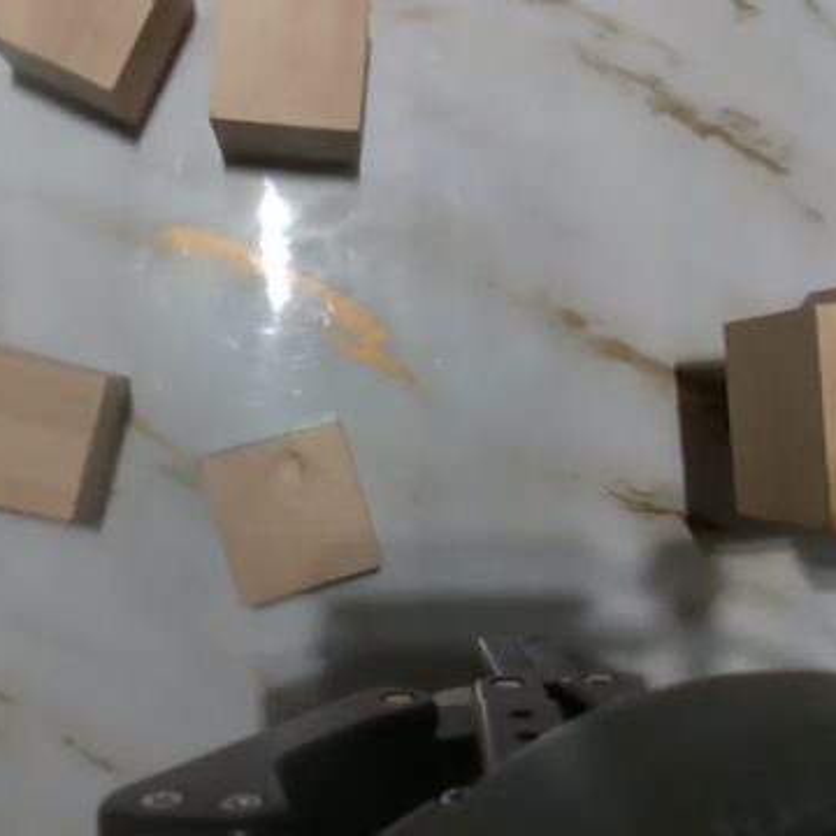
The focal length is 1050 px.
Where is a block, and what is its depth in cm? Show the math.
Pixel: (24, 437)
Opposite edges: (6, 510), (42, 358)
Size in pixels = sqrt((42 - 6)^2 + (510 - 358)^2) = 156 px
Actual size ≈ 4.9 cm
Depth = focal length * actual size / size in pixels = 1050 * 4.9 / 156 = 33.0 cm
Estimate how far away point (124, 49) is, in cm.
33.3
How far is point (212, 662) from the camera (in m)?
0.384
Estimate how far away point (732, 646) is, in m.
0.391
